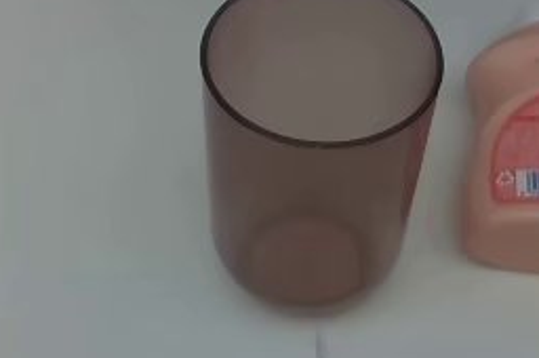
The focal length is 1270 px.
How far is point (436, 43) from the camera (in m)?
0.362
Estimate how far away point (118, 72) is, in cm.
48.3
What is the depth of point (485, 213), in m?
0.420
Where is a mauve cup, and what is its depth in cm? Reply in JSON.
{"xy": [321, 64], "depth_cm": 37.6}
